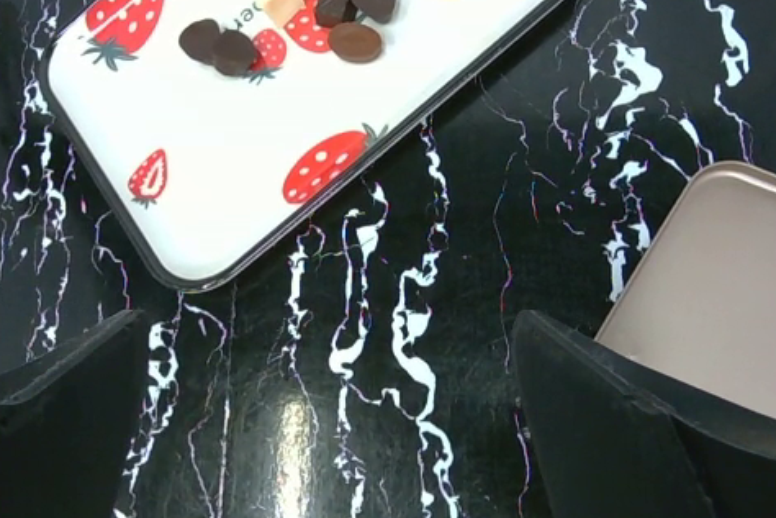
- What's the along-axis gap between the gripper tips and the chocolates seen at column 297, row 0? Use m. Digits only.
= 0.345
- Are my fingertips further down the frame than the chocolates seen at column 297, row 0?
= yes
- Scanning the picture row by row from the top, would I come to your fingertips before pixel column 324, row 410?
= yes
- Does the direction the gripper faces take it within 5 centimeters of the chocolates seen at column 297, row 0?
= no
